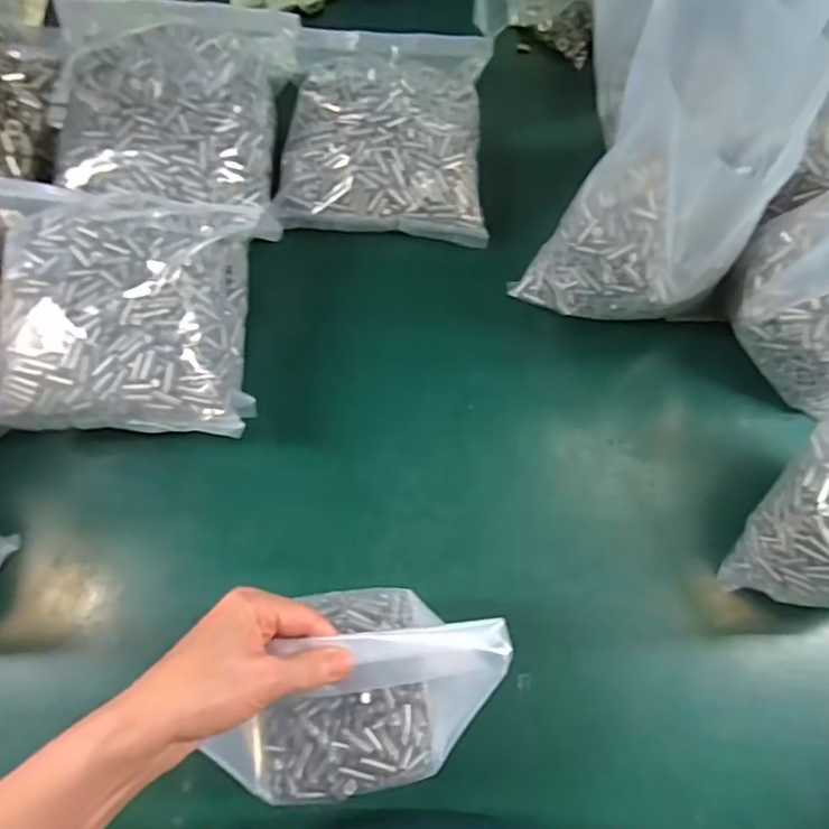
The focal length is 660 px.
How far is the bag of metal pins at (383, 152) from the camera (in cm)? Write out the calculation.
Opposite edges: (382, 33), (382, 231)
Actual size ≈ 17.3 cm
Size in the image = 231 − 33 = 198 px
Distance from the camera = focal length × actual size / size in the image = 660 × 17.3 / 198 = 57.7 cm
